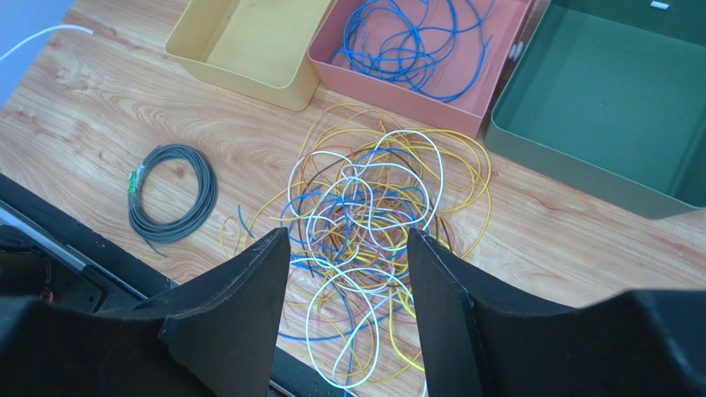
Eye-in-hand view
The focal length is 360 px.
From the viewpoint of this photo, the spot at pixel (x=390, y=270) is 13.6 inches away.
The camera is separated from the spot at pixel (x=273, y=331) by 4.7 inches.
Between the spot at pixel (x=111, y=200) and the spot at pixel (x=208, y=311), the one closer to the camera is the spot at pixel (x=208, y=311).
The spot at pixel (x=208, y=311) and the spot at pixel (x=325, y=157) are 13.8 inches apart.
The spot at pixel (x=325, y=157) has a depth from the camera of 16.2 inches.
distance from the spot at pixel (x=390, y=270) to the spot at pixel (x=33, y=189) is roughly 19.8 inches
